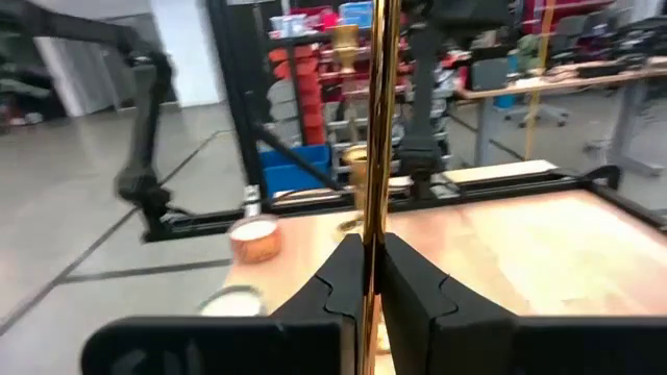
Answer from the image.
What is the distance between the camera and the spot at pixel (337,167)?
245 cm.
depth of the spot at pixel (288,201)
84 cm.
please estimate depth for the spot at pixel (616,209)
67 cm.
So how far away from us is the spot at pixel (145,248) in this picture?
229 cm.
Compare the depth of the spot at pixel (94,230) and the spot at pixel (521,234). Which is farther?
The spot at pixel (94,230).
